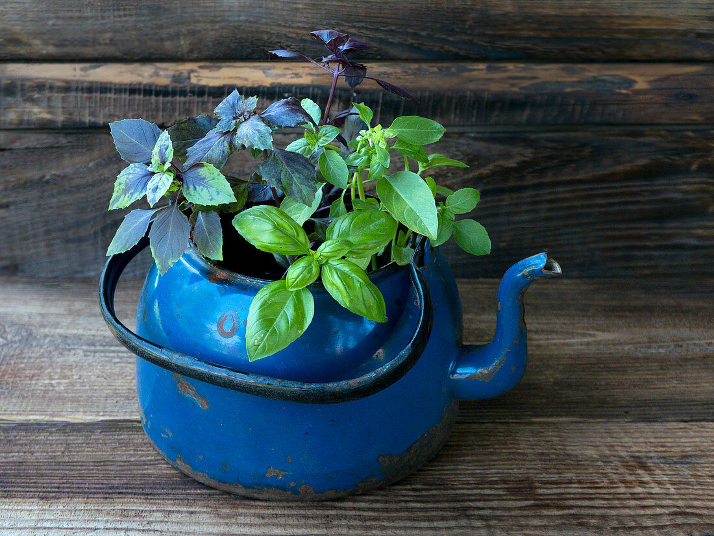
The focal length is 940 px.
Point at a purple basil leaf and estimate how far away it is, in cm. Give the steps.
Location: (169, 237)
Edges: (161, 274), (176, 202)
Apparent span = sqrt((176 - 161)**2 + (274 - 202)**2) = 74 px
Real span ~ 4.4 cm
Depth = focal length * real span / apparent span = 940 * 4.4 / 74 = 55.9 cm
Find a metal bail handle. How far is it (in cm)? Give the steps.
Location: (256, 379)
Edges: (111, 328), (413, 363)
Apparent span = sqrt((413 - 111)**2 + (363 - 328)**2) = 304 px
Real span ~ 18.6 cm
Depth = focal length * real span / apparent span = 940 * 18.6 / 304 = 57.5 cm
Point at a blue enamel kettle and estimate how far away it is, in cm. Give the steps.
Location: (314, 381)
Edges: (139, 385), (525, 363)
Apparent span = sqrt((525 - 139)**2 + (385 - 363)**2) = 387 px
Real span ~ 25.4 cm
Depth = focal length * real span / apparent span = 940 * 25.4 / 387 = 61.7 cm
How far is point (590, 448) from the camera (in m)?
0.709
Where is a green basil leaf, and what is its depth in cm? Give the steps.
Location: (277, 318)
Edges: (248, 357), (301, 288)
Apparent span = sqrt((301 - 248)**2 + (357 - 288)**2) = 87 px
Real span ~ 5.2 cm
Depth = focal length * real span / apparent span = 940 * 5.2 / 87 = 56.2 cm
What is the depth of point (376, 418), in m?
0.618
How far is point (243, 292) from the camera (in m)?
0.604
